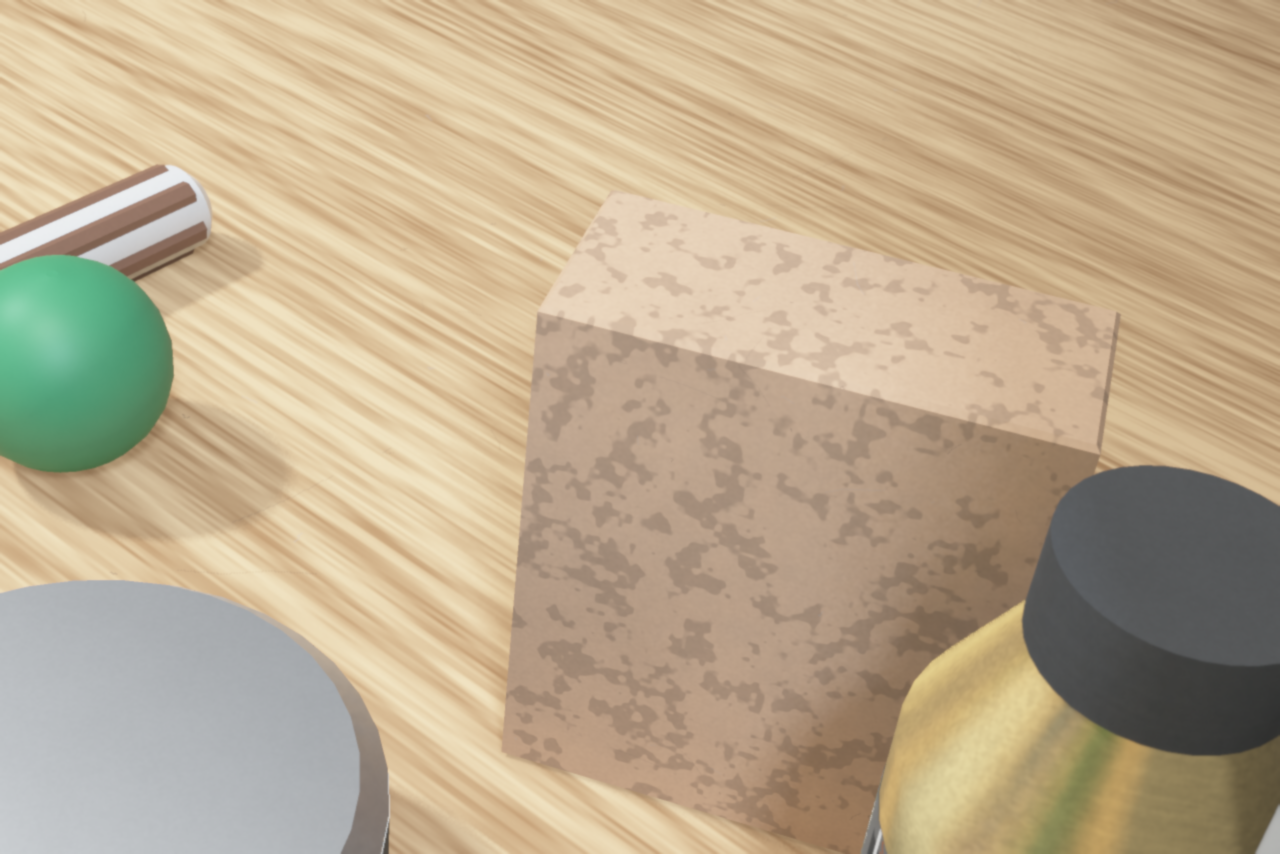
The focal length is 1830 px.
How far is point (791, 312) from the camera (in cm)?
24.9
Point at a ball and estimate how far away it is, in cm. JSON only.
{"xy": [78, 363], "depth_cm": 31.8}
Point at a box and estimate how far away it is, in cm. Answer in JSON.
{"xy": [775, 504], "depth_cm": 25.2}
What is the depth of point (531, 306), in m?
0.400
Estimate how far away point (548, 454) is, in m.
0.259
